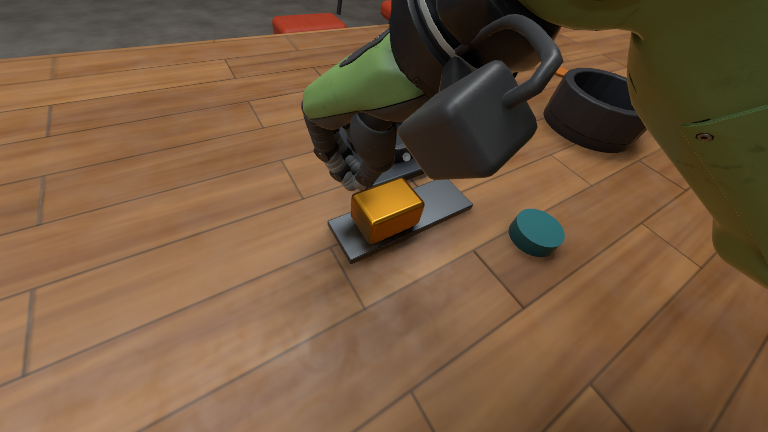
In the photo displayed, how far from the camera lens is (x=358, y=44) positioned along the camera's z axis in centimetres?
66.7

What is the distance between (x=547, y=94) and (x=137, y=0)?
390.6 centimetres

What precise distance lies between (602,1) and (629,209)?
46.1cm

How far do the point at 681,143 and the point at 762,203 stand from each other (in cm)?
3.4

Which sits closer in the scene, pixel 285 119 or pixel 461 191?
pixel 461 191

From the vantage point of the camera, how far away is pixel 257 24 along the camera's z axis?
2.73 metres

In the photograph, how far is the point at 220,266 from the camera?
0.956 feet

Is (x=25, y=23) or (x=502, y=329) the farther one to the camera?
(x=25, y=23)

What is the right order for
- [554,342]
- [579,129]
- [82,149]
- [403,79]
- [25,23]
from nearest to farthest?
[403,79]
[554,342]
[82,149]
[579,129]
[25,23]

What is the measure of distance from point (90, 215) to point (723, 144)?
1.573 ft

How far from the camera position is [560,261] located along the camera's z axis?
0.34m

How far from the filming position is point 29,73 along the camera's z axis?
17.88 inches

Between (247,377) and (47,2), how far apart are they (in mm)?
4145

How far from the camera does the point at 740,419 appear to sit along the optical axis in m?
0.26

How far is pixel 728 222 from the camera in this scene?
0.13 m

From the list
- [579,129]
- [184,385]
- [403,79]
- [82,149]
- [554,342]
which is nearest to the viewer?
[403,79]

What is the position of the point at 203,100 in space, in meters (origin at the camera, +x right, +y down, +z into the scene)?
(-0.292, -0.187, 0.463)

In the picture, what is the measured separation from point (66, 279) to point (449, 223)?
0.39m

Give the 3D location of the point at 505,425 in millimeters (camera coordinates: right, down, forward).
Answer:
(100, 172, 235)

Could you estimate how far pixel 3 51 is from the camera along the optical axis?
1.97 m

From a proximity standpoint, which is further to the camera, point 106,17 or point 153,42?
point 106,17

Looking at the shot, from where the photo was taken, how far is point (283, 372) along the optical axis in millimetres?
240

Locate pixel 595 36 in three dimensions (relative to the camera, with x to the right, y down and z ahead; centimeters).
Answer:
(67.6, -57.4, 91.6)
